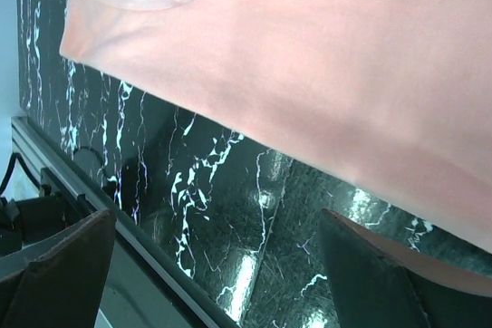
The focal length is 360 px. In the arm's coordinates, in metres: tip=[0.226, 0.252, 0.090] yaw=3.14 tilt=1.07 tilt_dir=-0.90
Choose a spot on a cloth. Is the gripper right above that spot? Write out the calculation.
Cloth: pixel (359, 65)
Where the gripper would land: (319, 194)
Gap right in the picture ≈ 0.024 m
Gap up in the picture ≈ 0.067 m
Picture right, in the arm's axes = (cos(yaw), sin(yaw)) = (cos(3.14), sin(3.14)) = (-1.000, 0.002)
Picture up, in the arm's axes = (-sin(yaw), cos(yaw)) = (-0.002, -1.000)
Move = gap right × picture right + gap up × picture up = 0.024 × (-1.000, 0.002) + 0.067 × (-0.002, -1.000) = (-0.024, -0.067) m
Target = tip + move = (0.226, 0.252) + (-0.024, -0.067) = (0.202, 0.185) m
Distance to move = √((-0.024)² + (-0.067)²) = 0.071 m
Lined up (within 0.02 m)? 0.071 ≥ 0.02, so no
